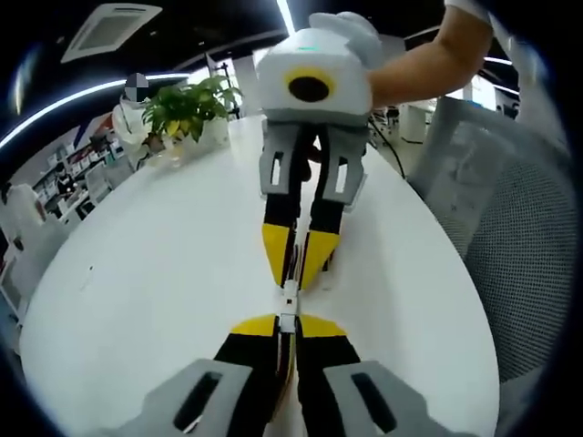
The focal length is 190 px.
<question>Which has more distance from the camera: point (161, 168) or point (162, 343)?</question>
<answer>Point (161, 168).</answer>
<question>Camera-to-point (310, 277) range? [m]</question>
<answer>0.140m.</answer>
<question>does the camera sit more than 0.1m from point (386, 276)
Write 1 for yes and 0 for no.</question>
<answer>1</answer>
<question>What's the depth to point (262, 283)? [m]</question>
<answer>0.175m.</answer>
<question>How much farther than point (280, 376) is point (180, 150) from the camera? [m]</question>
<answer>0.480m.</answer>
